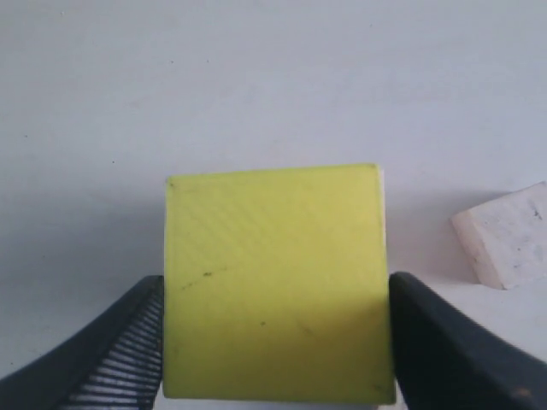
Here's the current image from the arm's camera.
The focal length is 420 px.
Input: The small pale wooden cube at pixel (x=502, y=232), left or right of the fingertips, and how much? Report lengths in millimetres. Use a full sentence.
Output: To line the gripper up with the small pale wooden cube at pixel (x=502, y=232), it needs to move 105 millimeters right.
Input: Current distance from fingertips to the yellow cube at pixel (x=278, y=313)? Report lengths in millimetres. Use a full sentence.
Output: Measured at the fingertips, my distance to the yellow cube at pixel (x=278, y=313) is 12 millimeters.
